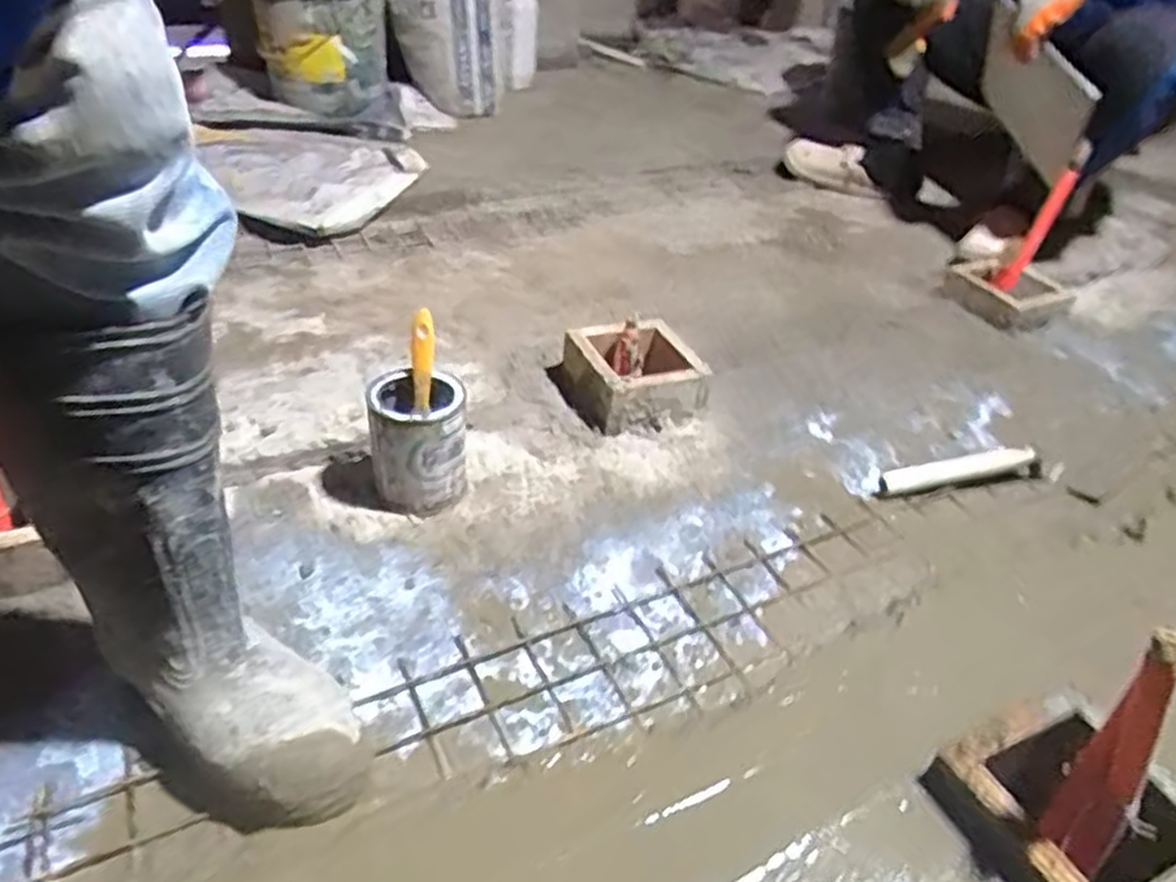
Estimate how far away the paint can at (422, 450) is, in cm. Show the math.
Edge pixels: (408, 367), (408, 513)
True span ≈ 16.0 cm
Span in pixels = 513 − 367 = 146 px
Focal length ≈ 780 px
Distance from the camera = focal length × true span / span in pixels = 780 × 16.0 / 146 = 85.5 cm
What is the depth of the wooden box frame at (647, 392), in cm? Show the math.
Edge pixels: (561, 376), (711, 376)
True span ≈ 20.4 cm
Span in pixels = 711 − 561 = 150 px
Distance from the camera = focal length × true span / span in pixels = 780 × 20.4 / 150 = 106.1 cm
